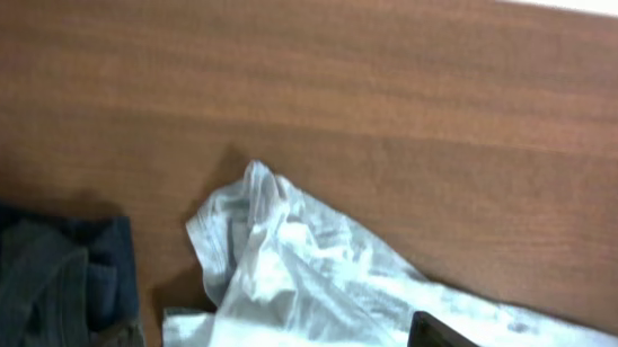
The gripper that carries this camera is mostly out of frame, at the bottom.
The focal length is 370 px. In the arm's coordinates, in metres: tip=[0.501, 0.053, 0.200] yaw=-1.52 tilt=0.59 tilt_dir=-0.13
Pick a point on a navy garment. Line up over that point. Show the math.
Navy garment: at (26, 274)
Going straight down, the gripper lands at: (248, 276)
Error right in the picture ~ -0.132 m
Error up in the picture ~ 0.005 m
Picture right, in the arm's axes = (cos(yaw), sin(yaw)) = (cos(-1.52), sin(-1.52)) = (0.051, -0.999)
Picture up, in the arm's axes = (-sin(yaw), cos(yaw)) = (0.999, 0.051)
Move = error right * picture right + error up * picture up = -0.132 * (0.051, -0.999) + 0.005 * (0.999, 0.051) = (-0.002, 0.132) m
New position = tip + move = (0.501, 0.053) + (-0.002, 0.132) = (0.499, 0.185) m
Length of the move = sqrt((-0.002)**2 + 0.132**2) = 0.132 m
Lined up before the move (within 0.02 m)? 0.132 >= 0.02, so no
